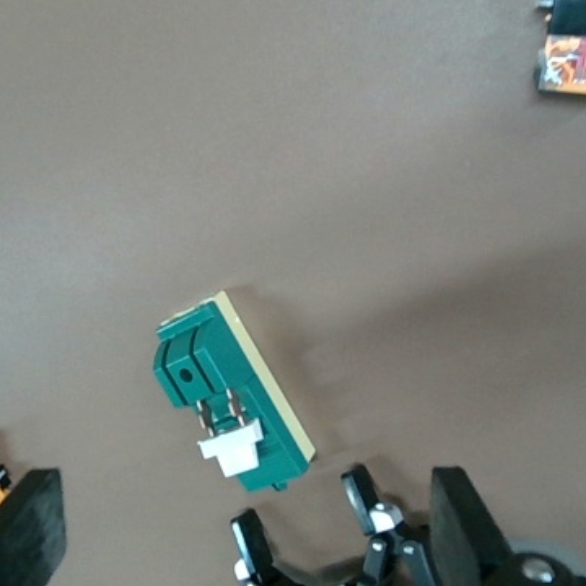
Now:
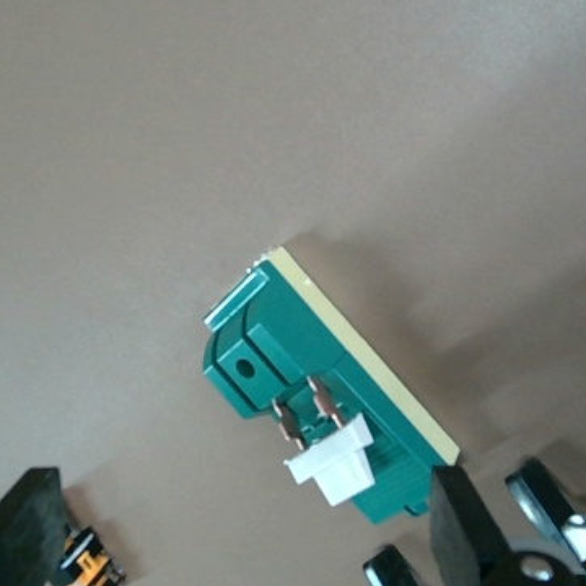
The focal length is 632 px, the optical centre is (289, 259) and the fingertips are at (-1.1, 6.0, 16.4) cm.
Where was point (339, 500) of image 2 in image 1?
[231, 474]
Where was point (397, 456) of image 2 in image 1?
[275, 450]
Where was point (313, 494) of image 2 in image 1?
[213, 467]
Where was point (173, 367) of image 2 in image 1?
[117, 355]
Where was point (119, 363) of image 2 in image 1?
[69, 343]
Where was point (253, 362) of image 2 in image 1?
[192, 372]
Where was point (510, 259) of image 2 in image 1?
[376, 335]
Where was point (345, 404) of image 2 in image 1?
[248, 410]
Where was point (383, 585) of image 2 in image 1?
[243, 536]
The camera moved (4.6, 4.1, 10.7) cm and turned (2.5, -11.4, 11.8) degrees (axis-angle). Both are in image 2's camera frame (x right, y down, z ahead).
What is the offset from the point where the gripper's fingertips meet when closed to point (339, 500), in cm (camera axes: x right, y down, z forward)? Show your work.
In image 1: (231, 474)
Lens distortion: small
Corrected for the turn = (231, 474) rotated by (-2.5, 11.4, -11.8) degrees = (406, 502)
Disparity in x = 406 - 339 = 67 px
Pixels from centre = 406 - 289 = 117 px
Depth = (focal length * move right - pixels from centre * move ahead) / disparity = (632 * 4.6 - 117 * 10.7) / 67 = (2907.2 - 1251.9) / 67 = 1655.3 / 67 = 24.7 cm
Right of the camera = (x - centre x) * depth / focal length = (339 - 289) * 24.7 / 632 = 2.0 cm
Down from the camera = (y - centre y) * depth / focal length = (500 - 259) * 24.7 / 632 = 9.4 cm
Offset = (right, down, depth) - fingertips = (2.0, 9.4, 24.7) - (-1.1, 6.0, 16.4) = (3.1, 3.4, 8.3) cm
Is that point where the fingertips would close? no
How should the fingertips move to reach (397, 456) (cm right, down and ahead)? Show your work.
In image 1: (275, 450)
Lens distortion: small
Corrected for the turn = (275, 450) rotated by (-2.5, 11.4, -11.8) degrees = (446, 471)
Disparity in x = 446 - 397 = 49 px
Pixels from centre = 446 - 289 = 157 px
Depth = (focal length * move right - pixels from centre * move ahead) / disparity = (632 * 4.6 - 157 * 10.7) / 49 = (2907.2 - 1679.9) / 49 = 1227.3 / 49 = 25.0 cm
Right of the camera = (x - centre x) * depth / focal length = (397 - 289) * 25.0 / 632 = 4.3 cm
Down from the camera = (y - centre y) * depth / focal length = (456 - 259) * 25.0 / 632 = 7.8 cm
Offset = (right, down, depth) - fingertips = (4.3, 7.8, 25.0) - (-1.1, 6.0, 16.4) = (5.4, 1.8, 8.6) cm
Is that point where the fingertips would close? no
